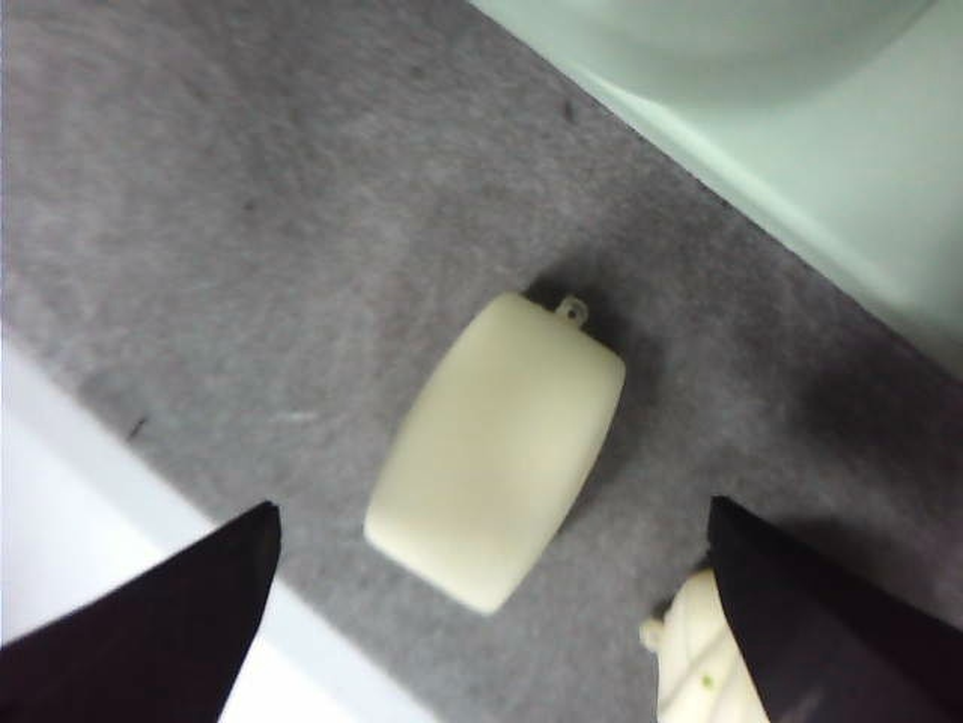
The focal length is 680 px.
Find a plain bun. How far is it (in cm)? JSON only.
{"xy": [497, 454], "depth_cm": 12.7}
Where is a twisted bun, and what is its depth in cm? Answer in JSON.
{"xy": [695, 663], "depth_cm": 14.2}
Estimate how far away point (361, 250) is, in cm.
16.5
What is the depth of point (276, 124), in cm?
16.4
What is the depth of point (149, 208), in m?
0.18
